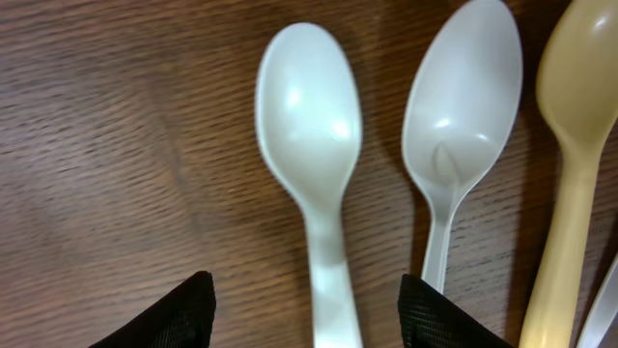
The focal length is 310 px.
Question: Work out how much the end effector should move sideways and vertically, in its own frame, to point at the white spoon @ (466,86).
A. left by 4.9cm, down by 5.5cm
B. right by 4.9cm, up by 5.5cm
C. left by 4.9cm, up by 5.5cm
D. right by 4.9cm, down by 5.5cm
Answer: B.

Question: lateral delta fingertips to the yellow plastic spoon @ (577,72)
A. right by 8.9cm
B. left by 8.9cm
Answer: A.

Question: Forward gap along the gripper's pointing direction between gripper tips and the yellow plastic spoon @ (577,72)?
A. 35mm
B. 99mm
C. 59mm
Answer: A.

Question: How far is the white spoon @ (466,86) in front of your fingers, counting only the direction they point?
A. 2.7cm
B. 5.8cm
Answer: A.

